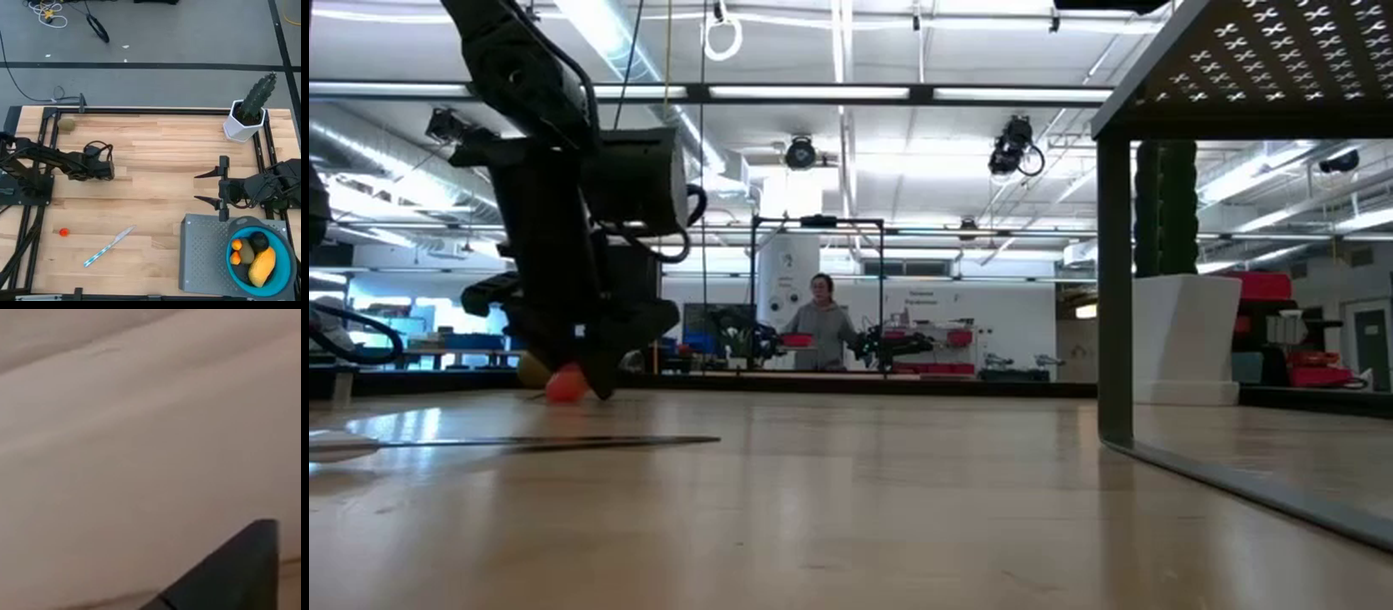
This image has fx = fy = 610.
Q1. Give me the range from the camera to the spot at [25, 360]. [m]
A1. Looks like 0.142 metres.

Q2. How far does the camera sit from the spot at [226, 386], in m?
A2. It's about 0.122 metres away.

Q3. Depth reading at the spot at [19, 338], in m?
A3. 0.143 metres from the camera.

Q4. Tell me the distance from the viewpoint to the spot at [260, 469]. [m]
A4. Roughly 0.117 metres from the viewpoint.

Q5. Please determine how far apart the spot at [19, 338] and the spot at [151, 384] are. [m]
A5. 0.033 metres or so.

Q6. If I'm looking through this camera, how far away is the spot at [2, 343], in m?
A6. Estimated at 0.145 metres.

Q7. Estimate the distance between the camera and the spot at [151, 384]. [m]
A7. Depth: 0.129 metres.

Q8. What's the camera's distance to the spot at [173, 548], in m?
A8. The depth is 0.122 metres.

